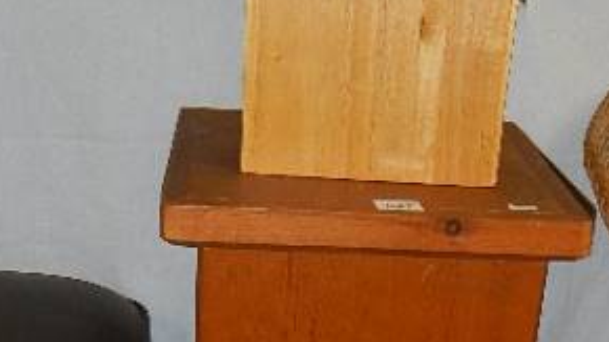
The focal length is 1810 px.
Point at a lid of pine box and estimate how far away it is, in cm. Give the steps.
Pixel: (366, 206)
Opposite edges: (164, 185), (589, 223)
Size in the image = sqrt((589 - 164)^2 + (223 - 185)^2) = 427 px
Real size: about 42.1 cm
Distance = focal length * real size / size in the image = 1810 * 42.1 / 427 = 178.5 cm
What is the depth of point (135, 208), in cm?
221.6
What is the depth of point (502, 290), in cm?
185.3
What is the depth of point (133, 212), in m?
2.217
